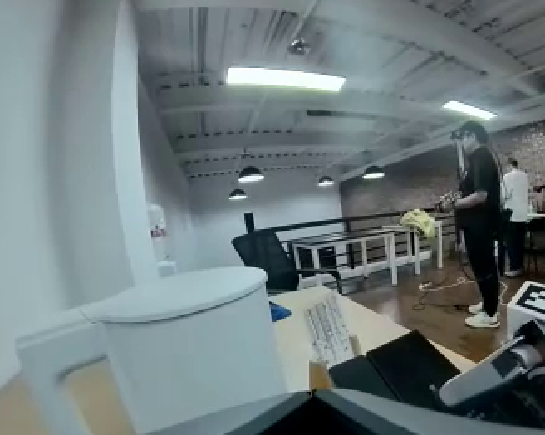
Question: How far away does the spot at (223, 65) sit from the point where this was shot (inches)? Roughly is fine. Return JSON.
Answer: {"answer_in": 111}

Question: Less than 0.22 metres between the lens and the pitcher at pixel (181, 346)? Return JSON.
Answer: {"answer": true}

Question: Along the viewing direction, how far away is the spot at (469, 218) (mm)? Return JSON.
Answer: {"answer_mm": 1616}

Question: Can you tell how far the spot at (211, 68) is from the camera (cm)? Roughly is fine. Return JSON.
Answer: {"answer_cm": 285}

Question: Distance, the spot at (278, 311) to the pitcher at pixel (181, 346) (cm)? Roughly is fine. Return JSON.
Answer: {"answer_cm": 56}

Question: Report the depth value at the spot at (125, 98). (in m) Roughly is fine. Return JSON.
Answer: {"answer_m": 1.28}

